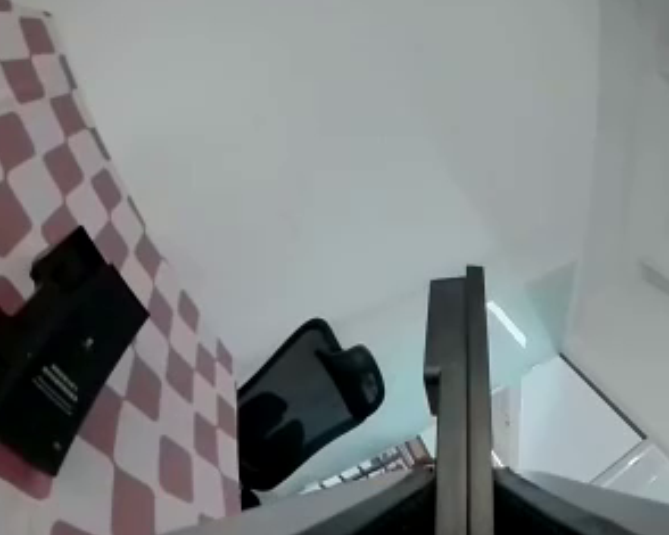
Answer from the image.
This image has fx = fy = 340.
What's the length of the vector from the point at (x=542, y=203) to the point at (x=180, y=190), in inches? 59.9 inches
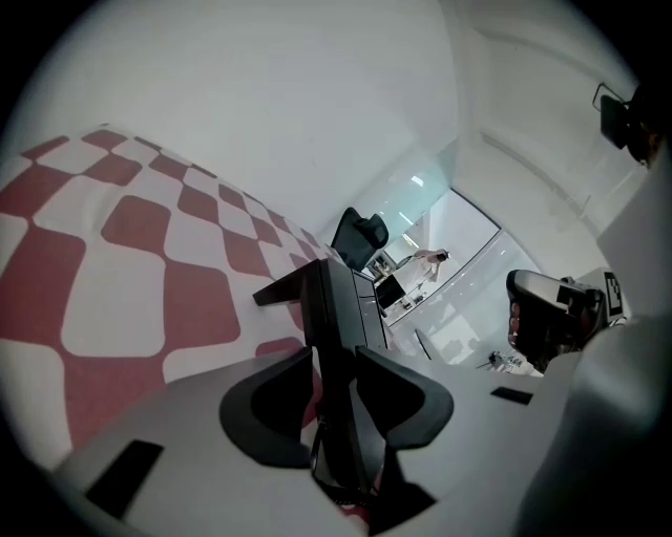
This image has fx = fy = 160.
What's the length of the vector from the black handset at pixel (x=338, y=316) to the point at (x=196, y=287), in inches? 5.0 inches
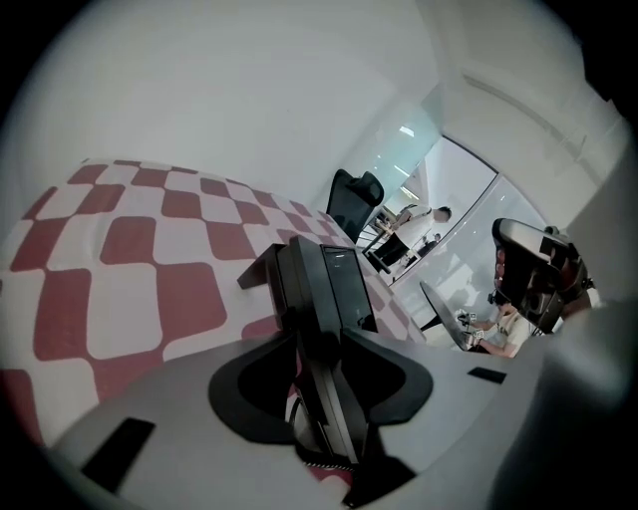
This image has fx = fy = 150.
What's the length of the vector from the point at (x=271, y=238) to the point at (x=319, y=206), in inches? 48.7 inches
